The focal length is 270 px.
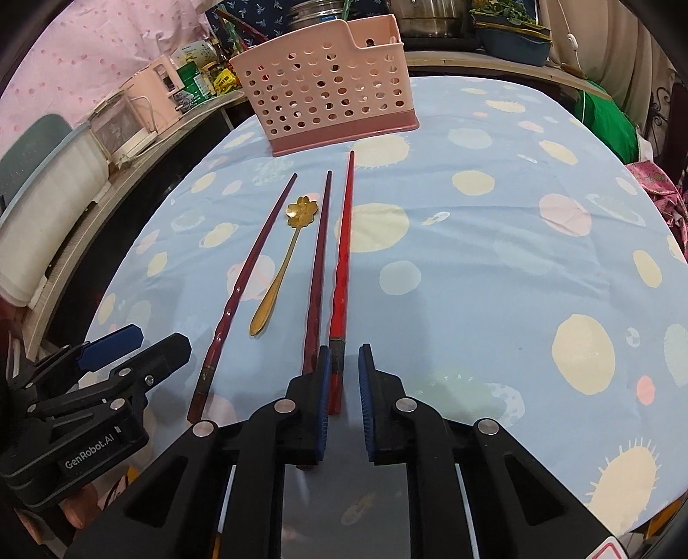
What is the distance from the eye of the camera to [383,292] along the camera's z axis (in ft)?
0.497

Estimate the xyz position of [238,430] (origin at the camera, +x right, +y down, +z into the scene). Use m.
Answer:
(-0.032, 0.042, 0.067)

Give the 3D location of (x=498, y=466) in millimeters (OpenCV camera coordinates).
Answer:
(37, 44, 47)

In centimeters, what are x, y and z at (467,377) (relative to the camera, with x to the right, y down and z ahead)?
(5.8, 4.2, 11.3)

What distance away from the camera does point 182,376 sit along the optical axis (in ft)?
0.506

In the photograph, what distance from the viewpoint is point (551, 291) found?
4.75 inches

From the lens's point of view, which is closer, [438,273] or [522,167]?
[438,273]

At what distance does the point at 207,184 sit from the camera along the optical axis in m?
0.320

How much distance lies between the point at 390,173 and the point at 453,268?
113 millimetres

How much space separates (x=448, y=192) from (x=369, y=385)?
159 millimetres

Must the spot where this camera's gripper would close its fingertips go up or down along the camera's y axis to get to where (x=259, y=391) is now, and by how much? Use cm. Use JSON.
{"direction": "down", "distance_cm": 2.1}

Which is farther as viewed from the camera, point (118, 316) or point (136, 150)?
point (136, 150)

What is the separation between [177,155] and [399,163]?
657 mm

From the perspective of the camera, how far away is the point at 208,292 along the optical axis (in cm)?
19.2

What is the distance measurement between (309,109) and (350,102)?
0.046 m

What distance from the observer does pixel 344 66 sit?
0.657 feet

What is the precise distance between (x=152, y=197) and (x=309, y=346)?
2.318 feet

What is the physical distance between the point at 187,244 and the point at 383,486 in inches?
10.74

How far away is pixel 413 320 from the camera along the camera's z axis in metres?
0.137

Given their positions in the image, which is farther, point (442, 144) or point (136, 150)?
point (136, 150)

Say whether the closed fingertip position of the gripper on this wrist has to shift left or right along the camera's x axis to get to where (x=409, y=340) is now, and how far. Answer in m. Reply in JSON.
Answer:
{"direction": "right", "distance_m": 0.031}

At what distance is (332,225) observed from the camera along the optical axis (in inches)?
7.68

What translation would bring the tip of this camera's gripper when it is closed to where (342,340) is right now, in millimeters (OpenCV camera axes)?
(-3, -9, 9)

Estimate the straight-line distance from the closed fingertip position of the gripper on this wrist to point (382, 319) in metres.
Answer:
0.030

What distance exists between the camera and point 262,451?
0.178ft

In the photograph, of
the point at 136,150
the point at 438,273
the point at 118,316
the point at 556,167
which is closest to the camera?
the point at 438,273

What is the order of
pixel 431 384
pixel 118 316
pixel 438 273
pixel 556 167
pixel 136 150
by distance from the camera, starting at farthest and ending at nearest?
pixel 136 150, pixel 118 316, pixel 556 167, pixel 438 273, pixel 431 384
